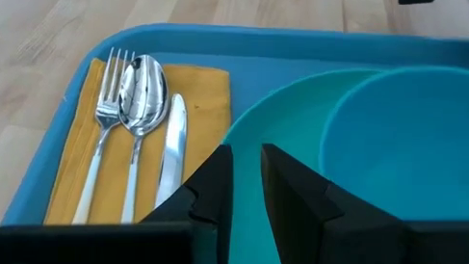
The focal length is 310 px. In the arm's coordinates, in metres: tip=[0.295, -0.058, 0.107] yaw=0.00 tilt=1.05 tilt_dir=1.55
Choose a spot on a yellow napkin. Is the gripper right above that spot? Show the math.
Yellow napkin: pixel (199, 82)
Where the gripper would land: (223, 247)
Offset right in the image ≈ -0.019 m
Offset up in the image ≈ 0.126 m
Image right, in the arm's axes = (cos(yaw), sin(yaw)) = (cos(0.00), sin(0.00)) = (1.000, 0.000)
Image up, in the arm's axes = (-sin(yaw), cos(yaw)) = (0.000, 1.000)
Move = offset right · image right + offset up · image up = -0.019 · (1.000, 0.000) + 0.126 · (0.000, 1.000) = (-0.019, 0.126) m
Goal = tip + move = (0.295, -0.058) + (-0.019, 0.126) = (0.276, 0.068) m
Length of the move = √((-0.019)² + 0.126²) = 0.127 m
Lined up (within 0.02 m)? 0.127 ≥ 0.02, so no
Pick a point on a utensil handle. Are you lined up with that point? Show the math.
Utensil handle: pixel (131, 184)
Where the gripper would land: (223, 247)
Offset right in the image ≈ -0.063 m
Offset up in the image ≈ 0.037 m
Image right, in the arm's axes = (cos(yaw), sin(yaw)) = (cos(0.00), sin(0.00)) = (1.000, 0.000)
Image up, in the arm's axes = (-sin(yaw), cos(yaw)) = (0.000, 1.000)
Move = offset right · image right + offset up · image up = -0.063 · (1.000, 0.000) + 0.037 · (0.000, 1.000) = (-0.063, 0.037) m
Goal = tip + move = (0.295, -0.058) + (-0.063, 0.037) = (0.232, -0.021) m
Length of the move = √((-0.063)² + 0.037²) = 0.073 m
Lined up (within 0.02 m)? 0.073 ≥ 0.02, so no
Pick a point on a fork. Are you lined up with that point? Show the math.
Fork: pixel (106, 115)
Where the gripper would land: (223, 247)
Offset right in the image ≈ -0.091 m
Offset up in the image ≈ 0.093 m
Image right, in the arm's axes = (cos(yaw), sin(yaw)) = (cos(0.00), sin(0.00)) = (1.000, 0.000)
Image up, in the arm's axes = (-sin(yaw), cos(yaw)) = (0.000, 1.000)
Move = offset right · image right + offset up · image up = -0.091 · (1.000, 0.000) + 0.093 · (0.000, 1.000) = (-0.091, 0.093) m
Goal = tip + move = (0.295, -0.058) + (-0.091, 0.093) = (0.204, 0.035) m
Length of the move = √((-0.091)² + 0.093²) = 0.130 m
Lined up (within 0.02 m)? 0.130 ≥ 0.02, so no
